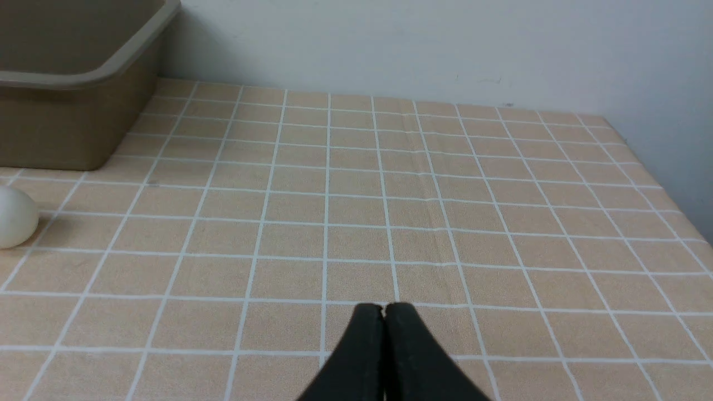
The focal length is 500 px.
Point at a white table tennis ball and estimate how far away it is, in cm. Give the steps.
Position in the image: (18, 206)
Opposite edges: (19, 190), (19, 244)
Apparent span = 244 - 190 = 54 px
True span: about 3.4 cm
Depth = focal length * true span / apparent span = 500 * 3.4 / 54 = 31.5 cm
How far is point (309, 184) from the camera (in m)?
0.420
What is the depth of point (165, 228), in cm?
35.9
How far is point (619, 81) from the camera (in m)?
0.561
